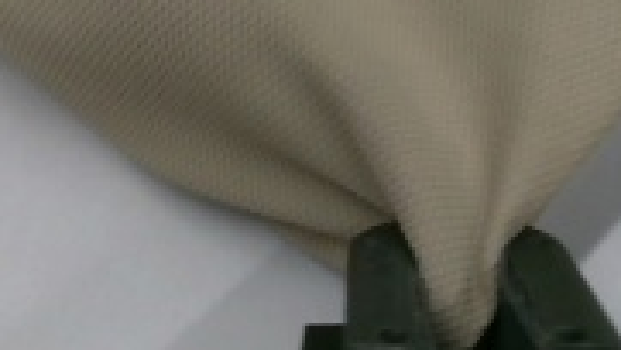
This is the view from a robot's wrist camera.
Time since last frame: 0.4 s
i need the depth for the fabric located at [451, 272]
Report lengths in centimeters.
8.4 centimetres

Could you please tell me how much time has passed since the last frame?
0.4 s

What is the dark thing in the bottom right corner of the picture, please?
A gripper finger

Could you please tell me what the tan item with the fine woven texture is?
A piece of fabric

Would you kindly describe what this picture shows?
A close-up view shows a tan piece of fabric bunched between two dark gripper fingers, above a pale grey-white surface.

